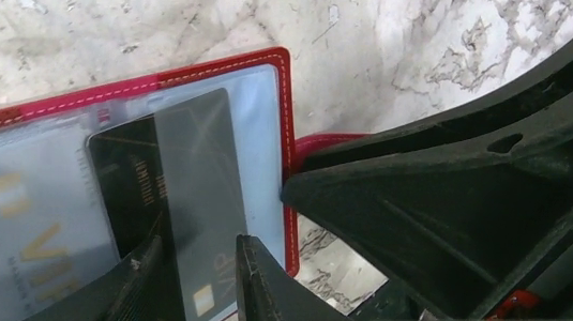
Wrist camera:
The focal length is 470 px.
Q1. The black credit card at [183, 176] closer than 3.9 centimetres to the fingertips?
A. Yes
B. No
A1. A

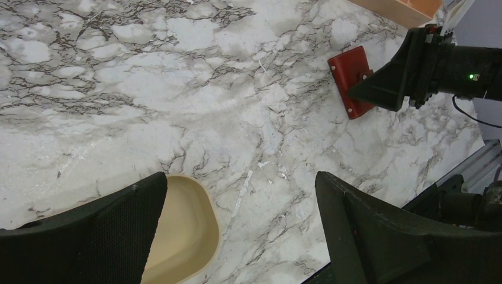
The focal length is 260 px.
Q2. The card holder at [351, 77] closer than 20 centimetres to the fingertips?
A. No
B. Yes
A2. A

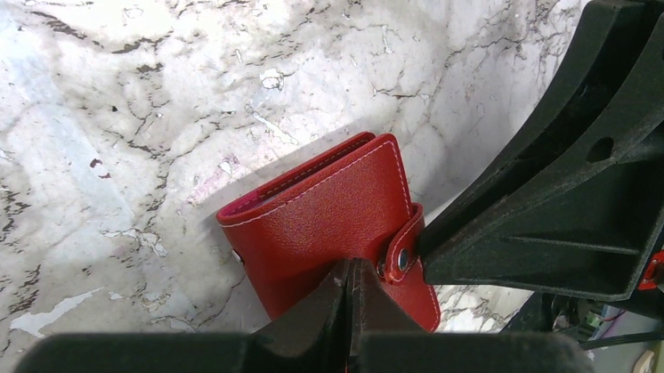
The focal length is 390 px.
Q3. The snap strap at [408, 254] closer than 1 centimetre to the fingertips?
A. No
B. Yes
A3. A

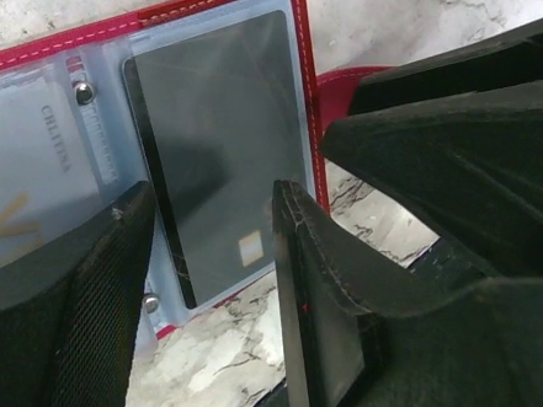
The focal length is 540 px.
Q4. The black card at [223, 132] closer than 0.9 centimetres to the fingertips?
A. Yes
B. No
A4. B

